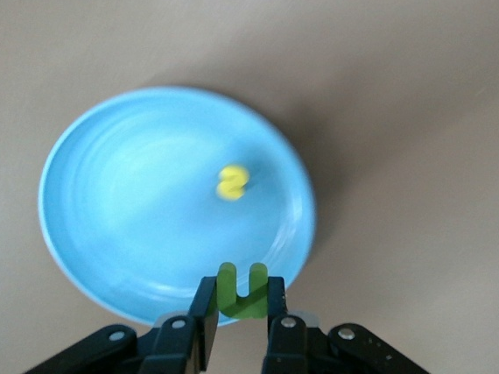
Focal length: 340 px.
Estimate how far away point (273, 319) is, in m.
0.12
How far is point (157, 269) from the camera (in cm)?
28.2
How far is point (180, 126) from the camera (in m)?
0.24
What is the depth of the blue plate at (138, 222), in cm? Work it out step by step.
True size ≈ 19.5 cm
Opposite edges: (44, 235), (300, 162)
Size in pixels = √((300 − 44)² + (235 − 162)²) = 266 px
Depth = focal length × true size / size in pixels = 340 × 19.5 / 266 = 24.9 cm
